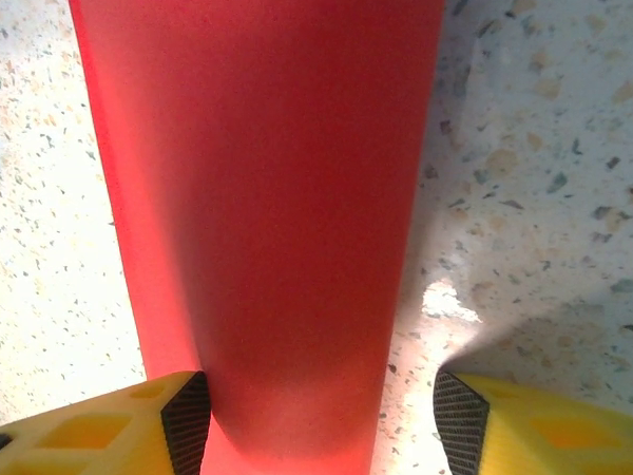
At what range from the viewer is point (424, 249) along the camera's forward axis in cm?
8.0

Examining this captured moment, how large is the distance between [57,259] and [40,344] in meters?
0.063

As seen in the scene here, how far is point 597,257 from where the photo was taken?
0.220ft

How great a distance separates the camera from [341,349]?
0.078m

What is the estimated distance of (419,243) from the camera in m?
0.080

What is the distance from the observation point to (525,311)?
0.076 metres

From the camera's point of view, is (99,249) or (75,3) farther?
(99,249)

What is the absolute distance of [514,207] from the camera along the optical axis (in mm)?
70

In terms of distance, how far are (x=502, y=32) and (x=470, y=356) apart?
0.199 feet

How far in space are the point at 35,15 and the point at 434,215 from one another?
4.27 inches

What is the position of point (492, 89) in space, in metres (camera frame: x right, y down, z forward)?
(0.027, -0.023, 0.064)

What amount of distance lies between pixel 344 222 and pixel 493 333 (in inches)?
1.59

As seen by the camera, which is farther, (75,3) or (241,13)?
(75,3)

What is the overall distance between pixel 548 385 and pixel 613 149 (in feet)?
0.153

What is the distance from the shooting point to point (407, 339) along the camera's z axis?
3.58 inches

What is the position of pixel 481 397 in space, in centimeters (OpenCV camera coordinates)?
(2.9, 2.8, 7.3)

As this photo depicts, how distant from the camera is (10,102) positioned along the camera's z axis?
12.1 cm

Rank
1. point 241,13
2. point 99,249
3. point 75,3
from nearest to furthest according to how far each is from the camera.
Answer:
point 241,13 → point 75,3 → point 99,249

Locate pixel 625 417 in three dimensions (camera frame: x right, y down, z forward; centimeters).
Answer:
(5.0, 2.9, 6.5)

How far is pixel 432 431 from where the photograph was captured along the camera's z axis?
0.099 meters

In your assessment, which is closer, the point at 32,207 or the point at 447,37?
the point at 447,37

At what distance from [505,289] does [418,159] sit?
0.097ft

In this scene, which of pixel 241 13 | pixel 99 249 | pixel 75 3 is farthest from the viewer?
pixel 99 249
